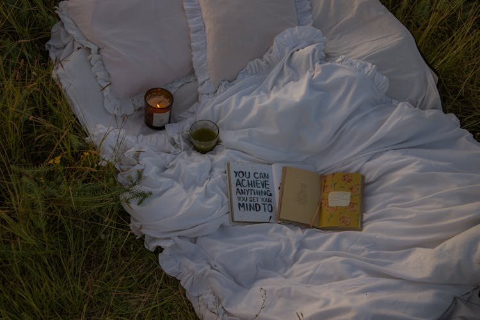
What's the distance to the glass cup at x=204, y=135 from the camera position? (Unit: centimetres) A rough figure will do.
221 cm

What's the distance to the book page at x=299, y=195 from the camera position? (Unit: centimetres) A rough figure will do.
212 cm

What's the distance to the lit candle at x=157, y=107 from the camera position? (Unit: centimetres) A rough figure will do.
222 cm

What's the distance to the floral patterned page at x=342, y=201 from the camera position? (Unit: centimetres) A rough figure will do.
209 cm

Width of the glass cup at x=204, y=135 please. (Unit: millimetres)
92 mm

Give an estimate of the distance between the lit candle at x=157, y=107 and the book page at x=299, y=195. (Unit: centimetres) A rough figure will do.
56 cm

